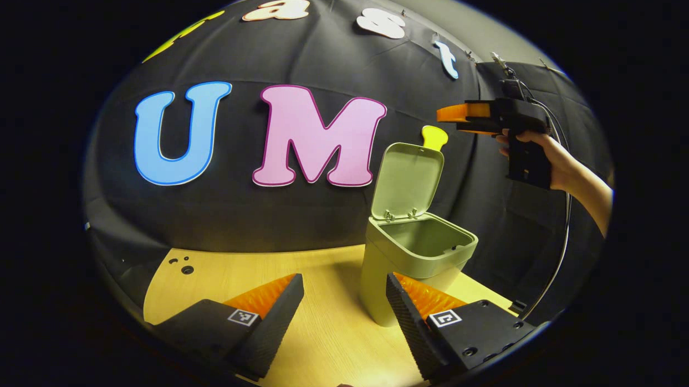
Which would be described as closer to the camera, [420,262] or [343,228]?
[420,262]

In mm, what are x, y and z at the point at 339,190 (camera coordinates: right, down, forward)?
(-15, -12, 540)

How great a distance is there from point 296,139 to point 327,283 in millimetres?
480

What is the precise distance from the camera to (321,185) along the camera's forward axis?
20.21 inches

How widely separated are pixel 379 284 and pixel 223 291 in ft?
1.43

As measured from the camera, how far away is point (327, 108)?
16.67 inches

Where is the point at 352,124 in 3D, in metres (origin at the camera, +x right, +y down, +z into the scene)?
(0.022, -0.220, 0.467)

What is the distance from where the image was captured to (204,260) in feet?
1.47

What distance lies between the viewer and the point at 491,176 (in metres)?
0.67

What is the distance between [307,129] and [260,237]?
0.41 meters

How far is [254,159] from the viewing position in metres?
0.40

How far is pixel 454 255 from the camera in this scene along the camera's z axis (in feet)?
0.77

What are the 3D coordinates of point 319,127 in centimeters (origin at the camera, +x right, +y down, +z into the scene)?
(-6.7, -19.7, 43.4)

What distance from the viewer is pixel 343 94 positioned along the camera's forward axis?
425 mm

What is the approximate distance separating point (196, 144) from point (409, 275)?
0.56 m

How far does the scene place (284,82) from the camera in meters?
0.35

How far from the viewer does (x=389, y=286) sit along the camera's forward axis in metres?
0.12

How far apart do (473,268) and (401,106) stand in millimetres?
941

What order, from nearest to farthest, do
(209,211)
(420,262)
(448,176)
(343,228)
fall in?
(420,262), (209,211), (343,228), (448,176)

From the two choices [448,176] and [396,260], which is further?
[448,176]

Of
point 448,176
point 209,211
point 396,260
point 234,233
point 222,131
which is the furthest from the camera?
point 448,176

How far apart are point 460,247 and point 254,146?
0.51 meters

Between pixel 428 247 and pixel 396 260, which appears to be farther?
pixel 428 247
